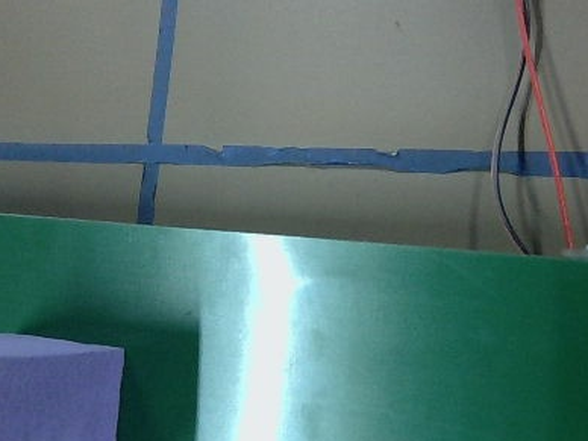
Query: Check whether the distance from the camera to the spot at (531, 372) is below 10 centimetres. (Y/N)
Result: N
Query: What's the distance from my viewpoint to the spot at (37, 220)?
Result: 29.2 centimetres
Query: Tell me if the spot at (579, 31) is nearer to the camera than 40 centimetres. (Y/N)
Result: Y
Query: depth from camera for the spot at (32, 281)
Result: 29.1 centimetres
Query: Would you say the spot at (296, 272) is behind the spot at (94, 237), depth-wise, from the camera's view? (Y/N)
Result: N
